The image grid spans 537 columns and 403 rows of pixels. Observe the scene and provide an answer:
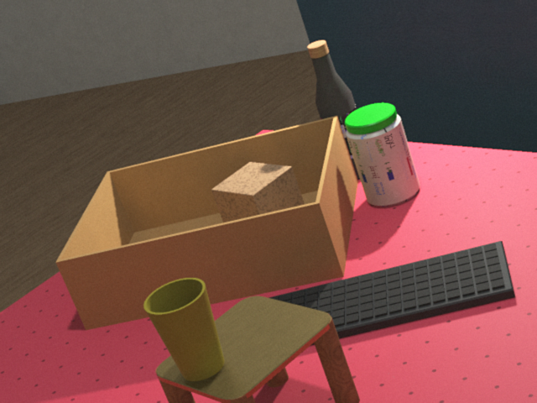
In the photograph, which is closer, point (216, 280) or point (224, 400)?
point (224, 400)

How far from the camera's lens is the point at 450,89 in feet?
7.159

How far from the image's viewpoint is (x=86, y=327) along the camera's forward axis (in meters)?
1.800

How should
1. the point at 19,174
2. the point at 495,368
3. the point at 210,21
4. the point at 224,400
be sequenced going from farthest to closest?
1. the point at 210,21
2. the point at 19,174
3. the point at 495,368
4. the point at 224,400

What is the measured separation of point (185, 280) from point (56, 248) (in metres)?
3.291

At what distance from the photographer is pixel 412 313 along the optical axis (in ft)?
5.037

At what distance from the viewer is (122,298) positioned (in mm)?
1768

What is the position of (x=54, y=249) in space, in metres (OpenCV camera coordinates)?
(-0.805, 0.182, 4.569)

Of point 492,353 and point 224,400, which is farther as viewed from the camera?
point 492,353

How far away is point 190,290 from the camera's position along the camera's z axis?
1.360m

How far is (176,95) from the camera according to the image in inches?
226.44

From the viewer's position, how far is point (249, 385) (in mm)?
1307

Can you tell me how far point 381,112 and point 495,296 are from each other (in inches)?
16.11

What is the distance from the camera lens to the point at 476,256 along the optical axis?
1602 millimetres

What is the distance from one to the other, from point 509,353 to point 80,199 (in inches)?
145.31

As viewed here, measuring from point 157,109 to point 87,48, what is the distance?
74.4 centimetres

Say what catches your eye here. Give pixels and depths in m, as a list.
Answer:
- jar [382,154]: 1.805 m
- box [257,191]: 1.820 m

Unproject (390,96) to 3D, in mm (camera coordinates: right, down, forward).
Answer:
(232, -198, 2301)
